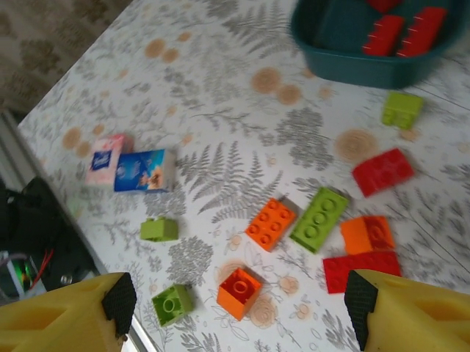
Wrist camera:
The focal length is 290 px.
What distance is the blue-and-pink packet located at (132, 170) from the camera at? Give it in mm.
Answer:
That's 367 millimeters.
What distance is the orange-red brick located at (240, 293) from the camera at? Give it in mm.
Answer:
That's 276 millimeters.
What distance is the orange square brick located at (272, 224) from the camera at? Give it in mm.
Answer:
That's 289 millimeters.
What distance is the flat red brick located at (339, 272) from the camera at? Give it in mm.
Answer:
That's 258 millimeters.
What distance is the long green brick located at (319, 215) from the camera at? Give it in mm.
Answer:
That's 290 millimeters.
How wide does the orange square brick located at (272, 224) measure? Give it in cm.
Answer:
Around 3.1 centimeters across.
